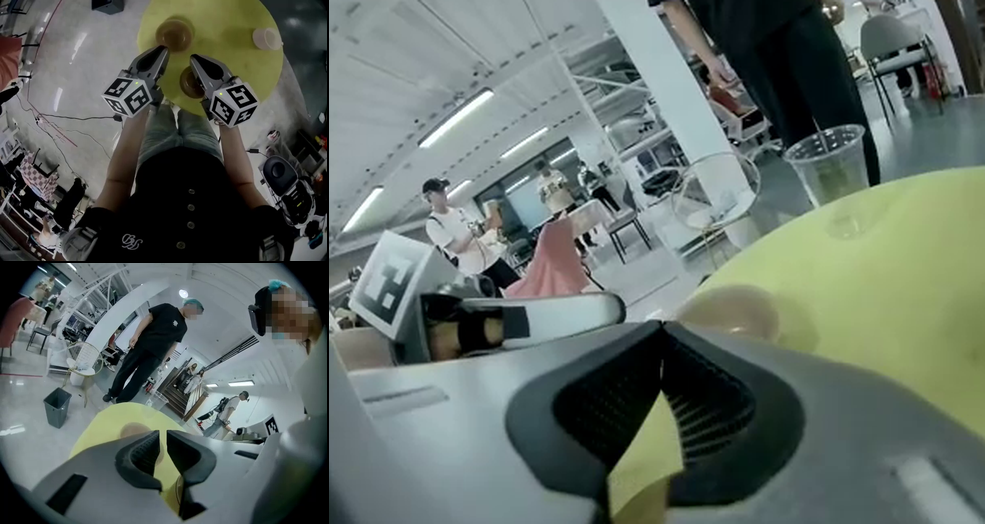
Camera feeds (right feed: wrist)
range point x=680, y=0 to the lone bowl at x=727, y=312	1.02 meters
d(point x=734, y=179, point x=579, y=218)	2.05 meters
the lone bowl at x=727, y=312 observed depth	0.25 meters
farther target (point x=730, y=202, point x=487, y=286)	point x=730, y=202
